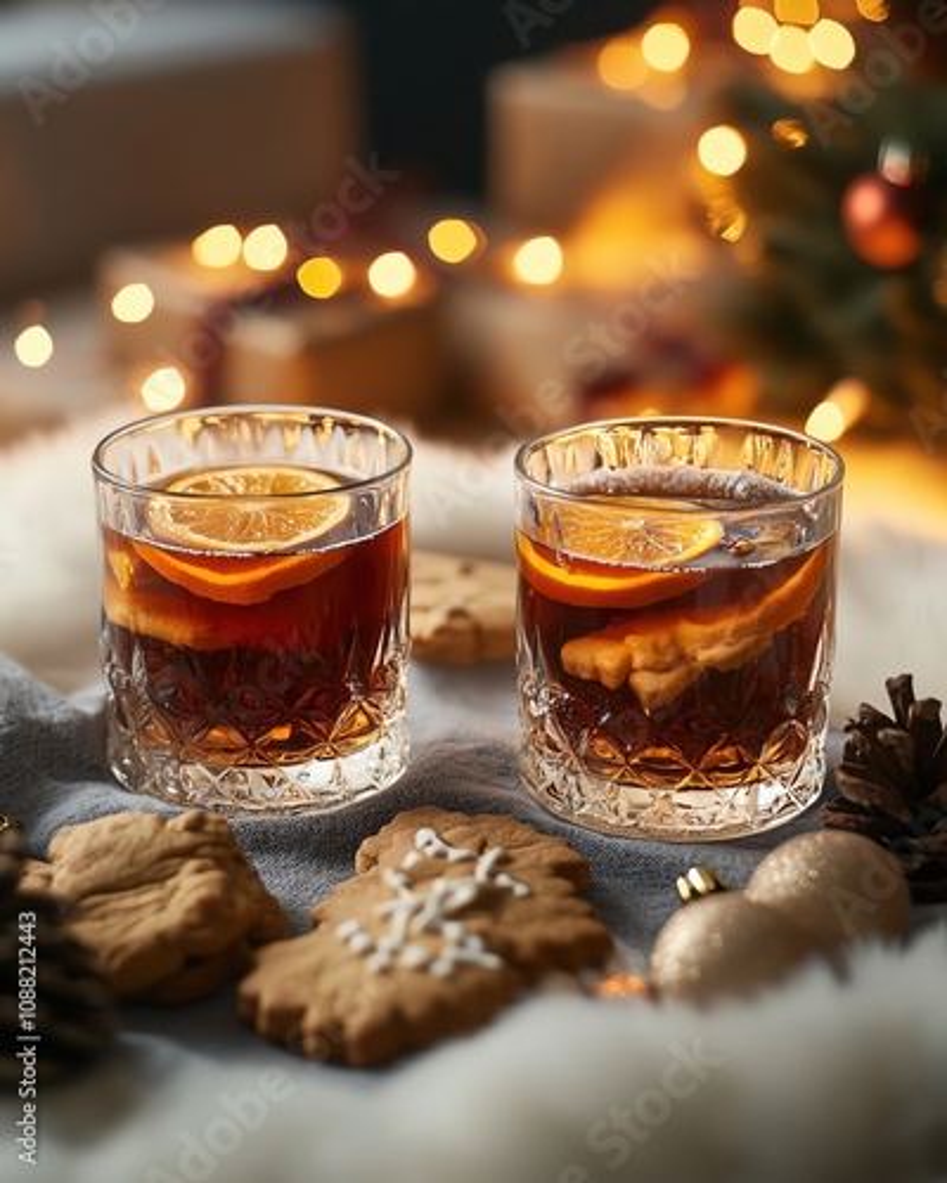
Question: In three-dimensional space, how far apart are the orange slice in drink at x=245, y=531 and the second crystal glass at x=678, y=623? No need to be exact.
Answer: Around 11 centimetres.

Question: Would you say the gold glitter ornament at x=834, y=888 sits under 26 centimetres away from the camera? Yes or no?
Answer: no

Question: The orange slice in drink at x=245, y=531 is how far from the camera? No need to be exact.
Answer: Approximately 67 centimetres.

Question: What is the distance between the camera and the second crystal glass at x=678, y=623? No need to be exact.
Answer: Estimated at 66 centimetres.

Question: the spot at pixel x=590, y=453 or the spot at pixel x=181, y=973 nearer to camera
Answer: It looks like the spot at pixel x=181, y=973 is nearer.

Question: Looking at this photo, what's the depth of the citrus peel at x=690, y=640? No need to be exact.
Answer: I'd estimate 66 centimetres.

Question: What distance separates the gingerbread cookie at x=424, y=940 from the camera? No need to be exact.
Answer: 59 centimetres from the camera.

